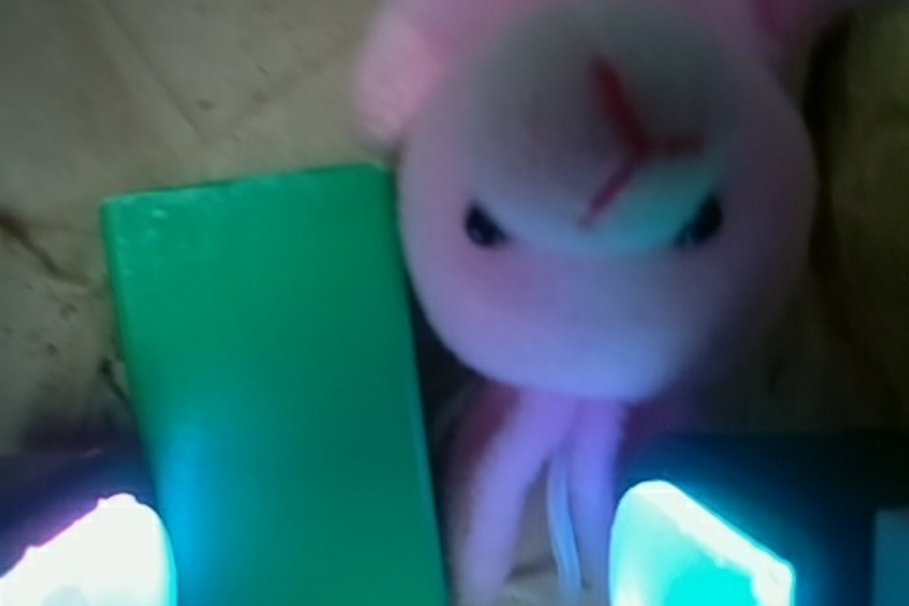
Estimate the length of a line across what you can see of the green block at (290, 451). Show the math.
Real size ≈ 3.3 cm
Endpoints: (153, 471), (424, 433)
Apparent size = √((424 − 153)² + (471 − 433)²) = 274 px
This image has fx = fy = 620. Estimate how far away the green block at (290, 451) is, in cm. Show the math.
Depth = focal length × real size / apparent size = 620 × 3.3 / 274 = 7.5 cm
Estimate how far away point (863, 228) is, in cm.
7.7
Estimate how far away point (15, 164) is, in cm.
8.3
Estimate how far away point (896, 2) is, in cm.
6.8
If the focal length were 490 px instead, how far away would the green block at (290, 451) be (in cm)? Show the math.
Depth = focal length × real size / apparent size = 490 × 3.3 / 274 = 5.9 cm
